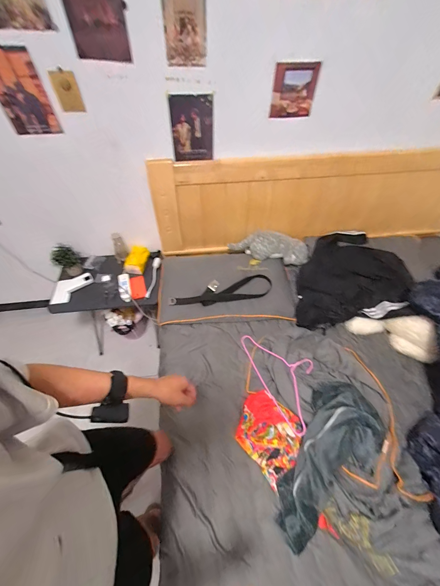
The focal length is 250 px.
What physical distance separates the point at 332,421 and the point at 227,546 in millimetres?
513

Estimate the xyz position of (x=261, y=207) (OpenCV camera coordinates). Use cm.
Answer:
(22.5, -46.5, 135.3)

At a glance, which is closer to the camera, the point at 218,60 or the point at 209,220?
the point at 218,60

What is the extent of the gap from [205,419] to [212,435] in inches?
2.40

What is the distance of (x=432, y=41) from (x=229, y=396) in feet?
5.297

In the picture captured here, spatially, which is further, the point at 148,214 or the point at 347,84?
the point at 148,214

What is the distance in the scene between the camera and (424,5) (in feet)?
2.904

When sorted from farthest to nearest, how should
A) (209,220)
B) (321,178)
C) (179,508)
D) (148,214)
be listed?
(148,214), (209,220), (321,178), (179,508)

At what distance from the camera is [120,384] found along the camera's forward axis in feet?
1.673

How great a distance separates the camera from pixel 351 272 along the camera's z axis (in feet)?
4.234

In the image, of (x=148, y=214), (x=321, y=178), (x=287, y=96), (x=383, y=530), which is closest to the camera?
(x=383, y=530)

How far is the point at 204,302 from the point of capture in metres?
1.231

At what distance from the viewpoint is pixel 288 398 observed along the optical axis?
99.6 centimetres

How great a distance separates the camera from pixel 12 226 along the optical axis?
137.9 cm

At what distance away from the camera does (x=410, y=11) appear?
2.947 ft

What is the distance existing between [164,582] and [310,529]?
0.465 m

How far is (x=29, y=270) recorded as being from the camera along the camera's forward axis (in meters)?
1.599

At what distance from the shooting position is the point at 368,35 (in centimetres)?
95.1

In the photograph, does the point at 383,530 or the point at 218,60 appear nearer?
the point at 383,530

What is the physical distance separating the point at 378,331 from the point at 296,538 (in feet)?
2.884

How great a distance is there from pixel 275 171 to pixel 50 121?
38.06 inches

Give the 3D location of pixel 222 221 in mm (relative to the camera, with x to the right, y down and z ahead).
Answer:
(14, -410, 1420)

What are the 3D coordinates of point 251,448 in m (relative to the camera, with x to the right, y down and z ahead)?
(0.117, 0.571, 0.916)
